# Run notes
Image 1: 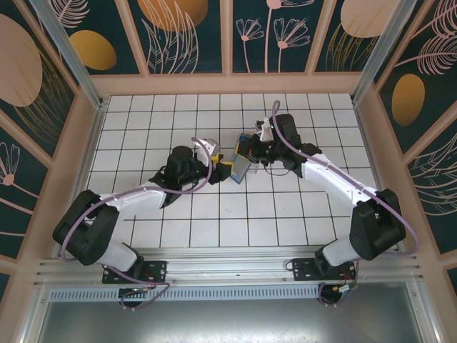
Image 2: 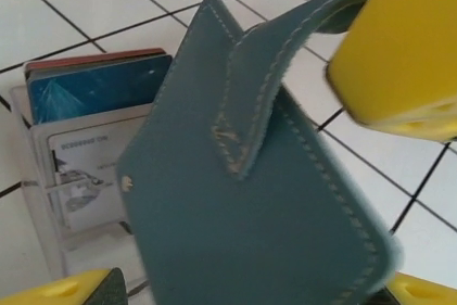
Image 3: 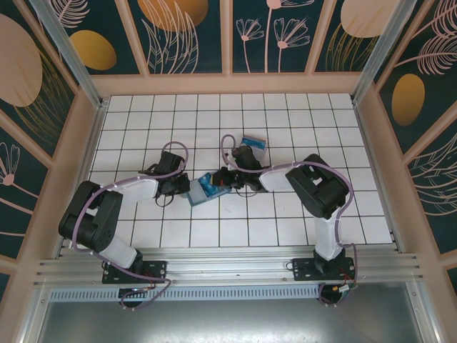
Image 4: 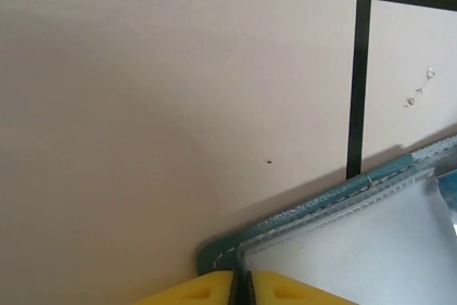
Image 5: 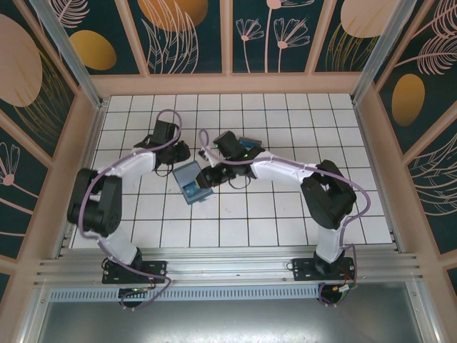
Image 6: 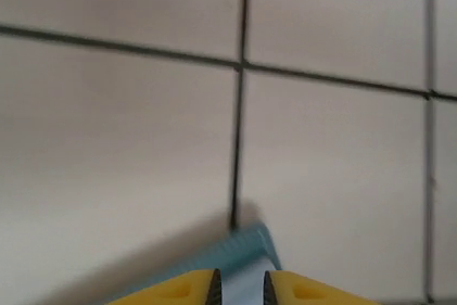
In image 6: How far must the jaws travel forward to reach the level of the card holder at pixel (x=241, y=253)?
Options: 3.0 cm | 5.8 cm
5.8 cm
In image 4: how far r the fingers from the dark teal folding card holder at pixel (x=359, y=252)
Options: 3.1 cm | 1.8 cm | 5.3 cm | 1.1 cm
3.1 cm
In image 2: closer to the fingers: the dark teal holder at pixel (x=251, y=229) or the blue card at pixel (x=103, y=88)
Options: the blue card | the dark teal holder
the dark teal holder
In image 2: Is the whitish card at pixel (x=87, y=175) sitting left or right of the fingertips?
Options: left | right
left
